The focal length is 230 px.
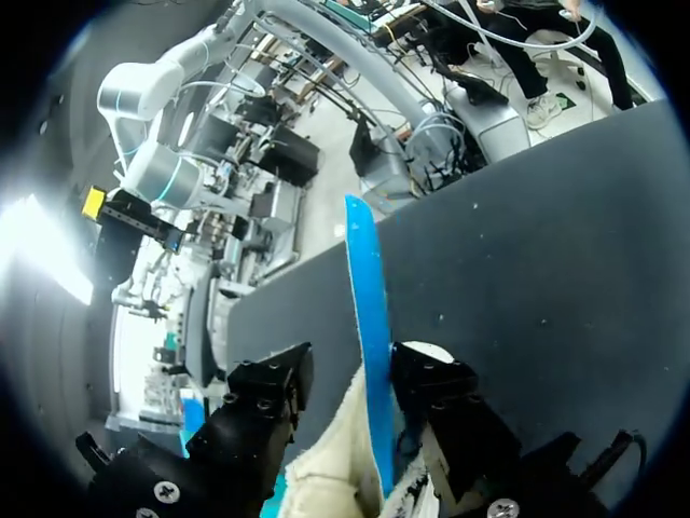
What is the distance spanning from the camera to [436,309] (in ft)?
0.599

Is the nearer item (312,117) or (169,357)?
(312,117)

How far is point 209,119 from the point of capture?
54.33 inches

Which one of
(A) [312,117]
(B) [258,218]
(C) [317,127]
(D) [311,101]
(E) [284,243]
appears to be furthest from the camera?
(D) [311,101]

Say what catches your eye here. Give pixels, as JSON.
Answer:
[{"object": "insole", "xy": [367, 345]}]

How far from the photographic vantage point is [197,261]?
3.683m

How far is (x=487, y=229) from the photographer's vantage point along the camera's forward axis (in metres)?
0.165

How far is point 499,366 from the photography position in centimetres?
13.0

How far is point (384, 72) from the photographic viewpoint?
1.913 feet

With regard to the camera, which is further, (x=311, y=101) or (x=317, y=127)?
(x=311, y=101)

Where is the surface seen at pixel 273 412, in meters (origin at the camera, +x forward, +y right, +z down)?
(0.062, -0.027, 0.050)

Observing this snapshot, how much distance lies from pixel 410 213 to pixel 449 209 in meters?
0.045

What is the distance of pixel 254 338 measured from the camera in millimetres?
427

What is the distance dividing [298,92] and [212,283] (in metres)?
3.635

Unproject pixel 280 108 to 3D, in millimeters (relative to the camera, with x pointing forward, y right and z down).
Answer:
(3263, -1283, -2839)

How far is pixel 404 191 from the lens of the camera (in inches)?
37.53

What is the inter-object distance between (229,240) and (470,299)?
328.0 cm

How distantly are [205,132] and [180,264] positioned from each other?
9.828 feet
